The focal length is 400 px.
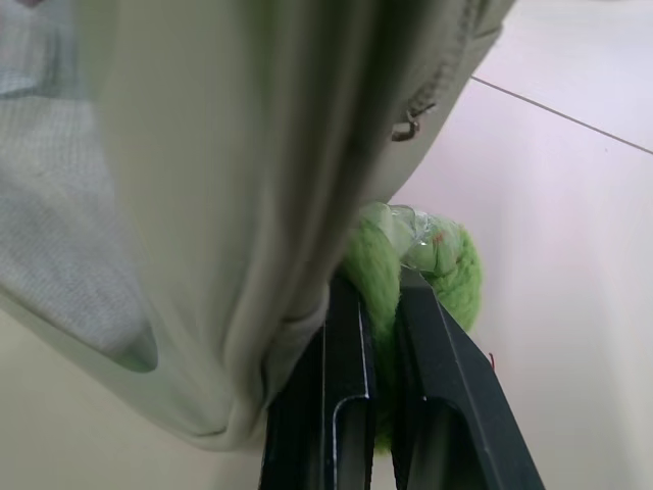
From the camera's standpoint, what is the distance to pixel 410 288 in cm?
7.1

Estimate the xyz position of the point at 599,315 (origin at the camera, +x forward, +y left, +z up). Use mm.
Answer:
(139, -97, -25)

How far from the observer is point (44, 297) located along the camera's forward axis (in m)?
0.088

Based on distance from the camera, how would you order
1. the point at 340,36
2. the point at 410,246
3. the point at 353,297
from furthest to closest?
the point at 410,246 → the point at 353,297 → the point at 340,36

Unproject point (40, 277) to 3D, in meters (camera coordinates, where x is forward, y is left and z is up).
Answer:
(0.089, 0.063, -0.007)

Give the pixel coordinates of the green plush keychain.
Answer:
(429, 270)

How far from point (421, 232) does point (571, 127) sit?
160mm

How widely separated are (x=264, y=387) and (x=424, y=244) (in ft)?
0.173

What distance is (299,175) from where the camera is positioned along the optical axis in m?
0.065

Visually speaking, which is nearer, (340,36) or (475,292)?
(340,36)

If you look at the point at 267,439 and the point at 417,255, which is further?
the point at 417,255

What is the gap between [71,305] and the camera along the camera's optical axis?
0.088 metres

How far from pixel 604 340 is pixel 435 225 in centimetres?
8.3

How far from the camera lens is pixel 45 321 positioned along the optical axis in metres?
0.087

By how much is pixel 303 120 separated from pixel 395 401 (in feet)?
0.155

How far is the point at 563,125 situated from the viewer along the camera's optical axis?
8.06 inches

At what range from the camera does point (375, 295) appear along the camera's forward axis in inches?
2.71

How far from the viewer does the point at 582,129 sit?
8.10 inches
